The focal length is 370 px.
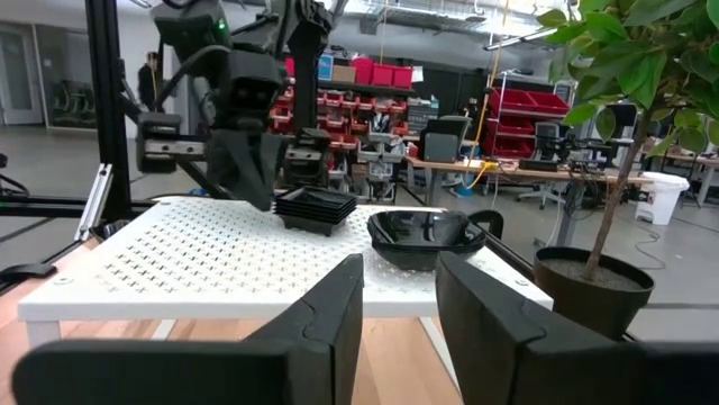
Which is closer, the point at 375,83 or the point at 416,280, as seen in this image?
the point at 416,280

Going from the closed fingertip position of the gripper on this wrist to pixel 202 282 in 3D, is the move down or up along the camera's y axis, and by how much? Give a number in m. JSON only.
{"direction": "down", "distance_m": 0.030}

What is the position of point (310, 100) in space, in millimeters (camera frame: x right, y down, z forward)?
(-93, -194, 685)

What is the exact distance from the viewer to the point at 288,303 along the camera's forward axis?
21.3 centimetres

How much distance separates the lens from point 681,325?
204.7 centimetres

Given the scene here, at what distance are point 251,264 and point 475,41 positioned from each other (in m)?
4.61

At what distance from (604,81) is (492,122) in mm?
3266

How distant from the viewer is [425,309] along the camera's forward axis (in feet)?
0.74

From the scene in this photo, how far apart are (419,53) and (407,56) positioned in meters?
0.15

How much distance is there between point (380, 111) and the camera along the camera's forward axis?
2121mm

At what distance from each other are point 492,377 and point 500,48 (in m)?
4.75

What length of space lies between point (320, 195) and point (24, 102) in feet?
17.07

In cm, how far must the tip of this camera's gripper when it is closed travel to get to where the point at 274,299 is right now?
12.6

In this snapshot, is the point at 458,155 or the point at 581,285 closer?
the point at 581,285

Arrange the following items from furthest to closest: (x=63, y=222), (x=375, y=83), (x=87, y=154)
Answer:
(x=87, y=154), (x=375, y=83), (x=63, y=222)

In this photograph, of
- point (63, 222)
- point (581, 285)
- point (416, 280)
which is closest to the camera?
point (416, 280)

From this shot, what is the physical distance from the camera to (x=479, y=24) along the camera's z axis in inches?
162.86

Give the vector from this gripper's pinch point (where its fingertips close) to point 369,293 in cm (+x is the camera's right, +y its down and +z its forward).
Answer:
(-0.5, 3.7, 12.0)

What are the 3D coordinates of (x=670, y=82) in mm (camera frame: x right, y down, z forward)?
(254, -99, 296)

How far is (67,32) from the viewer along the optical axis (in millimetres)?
3870

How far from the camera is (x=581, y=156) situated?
284.8 centimetres

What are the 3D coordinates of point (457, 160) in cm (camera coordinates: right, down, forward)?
(65.5, -29.3, 245.1)

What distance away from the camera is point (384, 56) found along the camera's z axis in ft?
13.41

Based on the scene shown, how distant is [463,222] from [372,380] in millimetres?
179

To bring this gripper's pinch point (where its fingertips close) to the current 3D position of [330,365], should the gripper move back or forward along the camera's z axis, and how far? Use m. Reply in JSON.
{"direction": "back", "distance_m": 0.053}

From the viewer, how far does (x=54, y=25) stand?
12.519ft

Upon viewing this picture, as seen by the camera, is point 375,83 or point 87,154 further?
point 87,154
